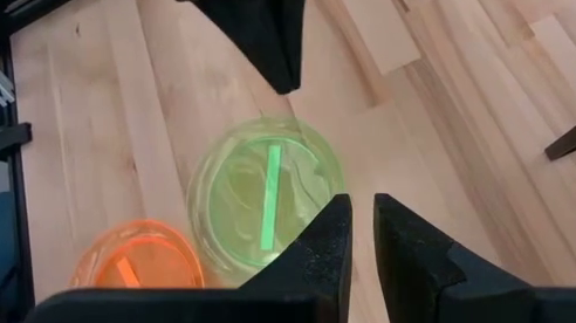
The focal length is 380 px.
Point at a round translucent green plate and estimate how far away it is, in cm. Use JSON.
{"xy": [266, 183], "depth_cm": 36.7}
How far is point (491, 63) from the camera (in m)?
0.344
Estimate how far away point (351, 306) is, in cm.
31.9
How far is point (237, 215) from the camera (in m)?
0.366
